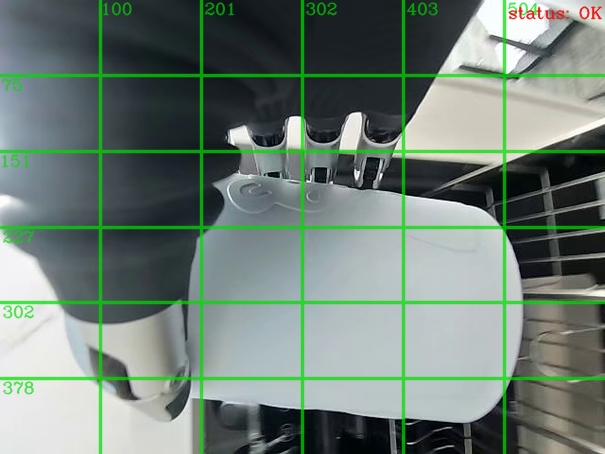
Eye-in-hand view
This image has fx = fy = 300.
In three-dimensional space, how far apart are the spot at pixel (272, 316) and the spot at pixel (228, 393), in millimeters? The distance of the spot at pixel (272, 316) from the spot at pixel (228, 393) is about 32 mm.
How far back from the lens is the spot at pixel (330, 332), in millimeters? The spot at pixel (330, 332) sits 104 mm from the camera.
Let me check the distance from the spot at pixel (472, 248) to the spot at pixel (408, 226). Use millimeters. The direct distance between the spot at pixel (472, 248) and the spot at pixel (408, 226) works out to 27 mm.
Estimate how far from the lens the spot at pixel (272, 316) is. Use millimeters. From the look of it, the spot at pixel (272, 316) is 102 mm from the camera.
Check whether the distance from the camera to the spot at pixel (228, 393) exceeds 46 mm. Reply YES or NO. YES
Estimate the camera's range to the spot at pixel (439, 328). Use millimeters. Measured from the camera, the spot at pixel (439, 328) is 110 mm away.
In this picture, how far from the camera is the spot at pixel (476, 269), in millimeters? Looking through the camera, the spot at pixel (476, 269) is about 115 mm away.
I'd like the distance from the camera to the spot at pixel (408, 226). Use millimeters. From where the picture was taken, the spot at pixel (408, 226) is about 115 mm away.
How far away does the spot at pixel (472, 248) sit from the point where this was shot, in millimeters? The spot at pixel (472, 248) has a depth from the camera of 117 mm.
